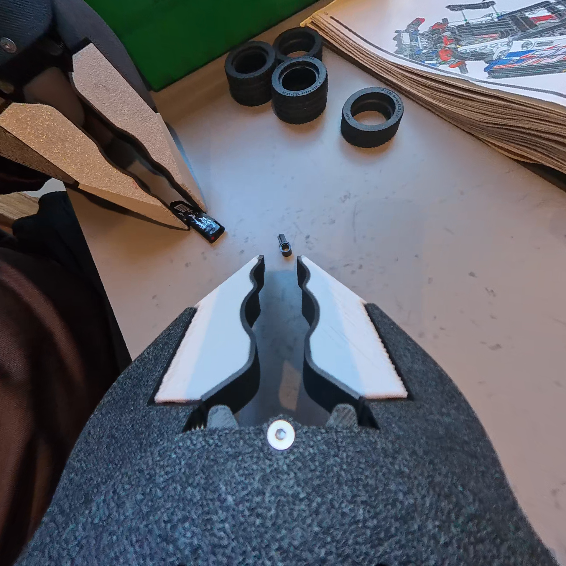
Input: how about the small black pin @ x=284, y=245, is it farther than 3 inches from the camera
Output: yes
Input: Could you check if the point at x=529, y=121 is closer to the camera than 10 inches?
Output: yes
Input: Tell me how far into the scene the instruction booklet @ x=459, y=70 sits, measured from the camera. A rough figure will do.
Output: Its depth is about 6 inches.
Input: Can you tell how far the point at x=191, y=155 is from the camera? A rough figure will do.
Output: Approximately 8 inches.
Input: What distance is the point at x=216, y=321 from the camera at? A rough figure will do.
Output: Approximately 3 inches.
